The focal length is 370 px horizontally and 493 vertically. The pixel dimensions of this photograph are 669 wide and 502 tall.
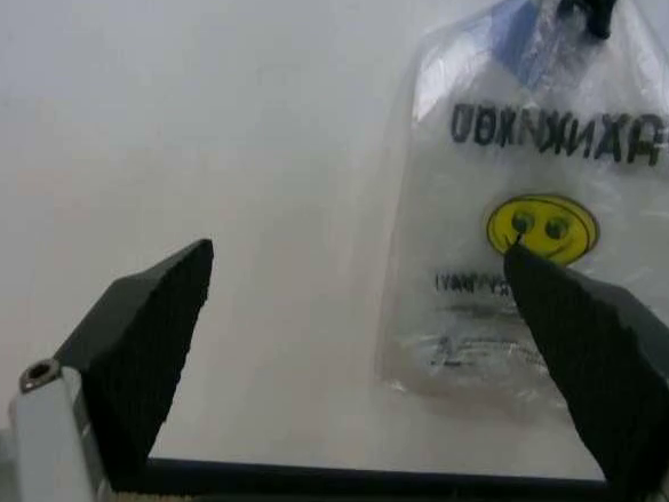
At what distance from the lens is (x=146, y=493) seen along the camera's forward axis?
1.841 ft

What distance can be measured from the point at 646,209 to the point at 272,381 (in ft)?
1.526

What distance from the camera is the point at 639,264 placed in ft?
1.317

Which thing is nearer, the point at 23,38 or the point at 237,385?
the point at 23,38

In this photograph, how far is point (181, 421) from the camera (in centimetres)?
53.6

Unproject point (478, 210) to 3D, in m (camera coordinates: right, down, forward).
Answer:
(0.165, -0.035, 0.431)

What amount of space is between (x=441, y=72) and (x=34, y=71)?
44.5 cm

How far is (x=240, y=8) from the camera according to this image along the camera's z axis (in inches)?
15.61

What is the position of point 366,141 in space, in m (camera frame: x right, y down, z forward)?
(0.038, -0.097, 0.441)

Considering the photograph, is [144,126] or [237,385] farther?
[237,385]

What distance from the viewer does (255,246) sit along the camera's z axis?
1.539ft

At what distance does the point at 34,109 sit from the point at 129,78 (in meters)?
0.115

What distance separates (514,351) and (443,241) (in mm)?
145

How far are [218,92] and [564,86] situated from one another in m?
0.376

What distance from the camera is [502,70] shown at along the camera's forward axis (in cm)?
39.7

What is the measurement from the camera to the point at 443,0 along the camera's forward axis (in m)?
0.405

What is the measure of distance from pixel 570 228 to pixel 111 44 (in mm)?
533

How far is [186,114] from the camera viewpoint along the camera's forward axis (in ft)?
1.387

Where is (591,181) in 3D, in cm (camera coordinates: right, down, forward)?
(28.0, -5.7, 40.9)

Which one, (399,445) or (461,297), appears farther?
(399,445)

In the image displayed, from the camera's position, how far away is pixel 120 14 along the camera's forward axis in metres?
0.391
